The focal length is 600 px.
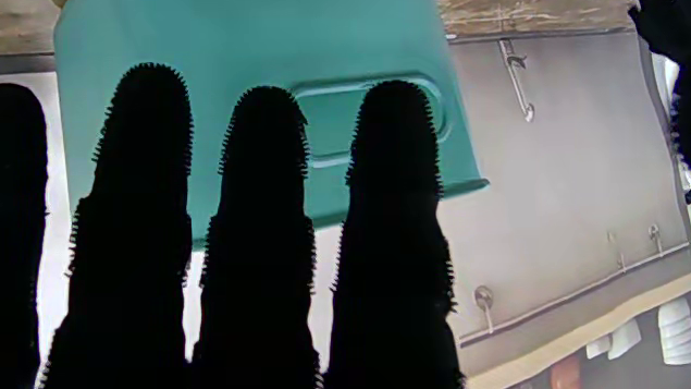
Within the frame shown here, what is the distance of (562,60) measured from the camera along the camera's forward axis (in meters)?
0.997

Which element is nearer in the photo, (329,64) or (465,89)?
(329,64)

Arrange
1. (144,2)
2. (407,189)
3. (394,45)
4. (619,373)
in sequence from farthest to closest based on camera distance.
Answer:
(619,373) → (394,45) → (144,2) → (407,189)

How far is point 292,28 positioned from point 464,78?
669mm

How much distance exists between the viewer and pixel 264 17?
0.217 meters

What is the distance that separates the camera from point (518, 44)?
933mm

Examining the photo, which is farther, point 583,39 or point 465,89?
point 583,39

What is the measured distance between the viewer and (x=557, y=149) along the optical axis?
0.962m

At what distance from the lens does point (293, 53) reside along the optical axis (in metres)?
0.220

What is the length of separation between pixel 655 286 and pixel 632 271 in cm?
7.0

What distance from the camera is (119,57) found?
0.241m

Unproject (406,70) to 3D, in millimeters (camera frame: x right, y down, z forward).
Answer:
(24, -52, 253)

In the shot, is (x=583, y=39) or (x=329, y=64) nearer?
(x=329, y=64)

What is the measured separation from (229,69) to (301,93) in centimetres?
2.8

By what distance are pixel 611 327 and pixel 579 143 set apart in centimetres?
27.9

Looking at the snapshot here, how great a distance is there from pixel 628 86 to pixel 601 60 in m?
0.080

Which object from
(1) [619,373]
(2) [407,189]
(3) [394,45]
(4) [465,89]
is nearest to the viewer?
(2) [407,189]

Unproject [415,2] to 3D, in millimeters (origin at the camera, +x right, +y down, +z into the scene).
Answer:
(30, -86, 268)

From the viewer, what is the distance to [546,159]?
3.097 ft

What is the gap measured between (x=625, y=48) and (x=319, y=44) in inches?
40.74

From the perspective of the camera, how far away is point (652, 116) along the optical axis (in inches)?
44.89

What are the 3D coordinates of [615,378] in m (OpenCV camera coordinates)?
(0.389, 0.266, 0.995)

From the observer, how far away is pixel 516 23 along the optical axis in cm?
73.7
